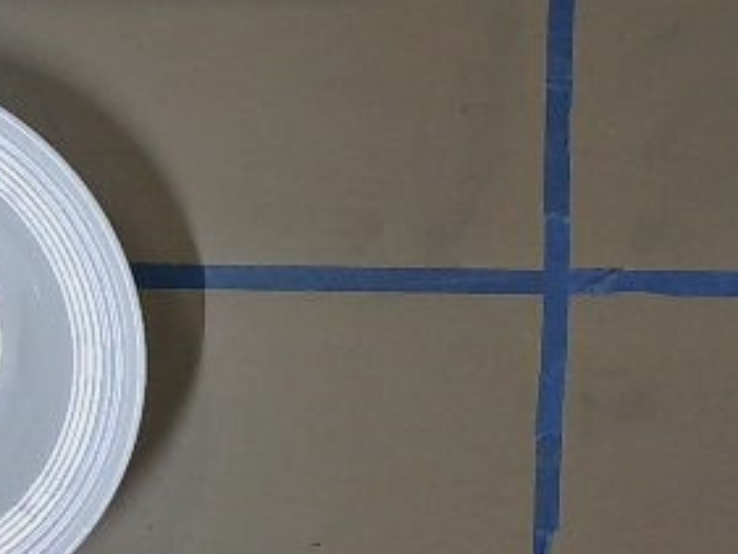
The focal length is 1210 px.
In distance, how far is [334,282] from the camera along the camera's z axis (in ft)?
1.595

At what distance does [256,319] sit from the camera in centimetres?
49.0

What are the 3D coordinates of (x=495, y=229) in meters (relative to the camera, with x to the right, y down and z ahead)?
(0.050, -0.019, 0.479)

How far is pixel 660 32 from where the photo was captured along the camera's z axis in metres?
0.462

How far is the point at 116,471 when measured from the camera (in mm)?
475

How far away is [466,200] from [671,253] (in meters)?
0.084

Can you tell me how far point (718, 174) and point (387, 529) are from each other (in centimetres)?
19.5

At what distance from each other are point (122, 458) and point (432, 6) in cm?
21.1

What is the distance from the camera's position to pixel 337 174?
47.7 cm

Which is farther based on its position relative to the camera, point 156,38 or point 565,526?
point 565,526

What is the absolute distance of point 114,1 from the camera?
467mm

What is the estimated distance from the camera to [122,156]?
479mm

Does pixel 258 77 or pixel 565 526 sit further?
pixel 565 526

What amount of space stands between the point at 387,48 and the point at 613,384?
0.162 metres

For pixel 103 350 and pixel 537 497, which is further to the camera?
pixel 537 497

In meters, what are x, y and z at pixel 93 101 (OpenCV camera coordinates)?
(-0.108, -0.069, 0.475)

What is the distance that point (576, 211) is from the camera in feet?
1.564

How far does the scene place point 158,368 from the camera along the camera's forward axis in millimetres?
495

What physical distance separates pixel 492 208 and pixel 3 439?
21.4 centimetres

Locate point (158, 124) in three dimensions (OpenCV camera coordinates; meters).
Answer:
(-0.083, -0.060, 0.476)

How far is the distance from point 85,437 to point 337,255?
11.9 centimetres
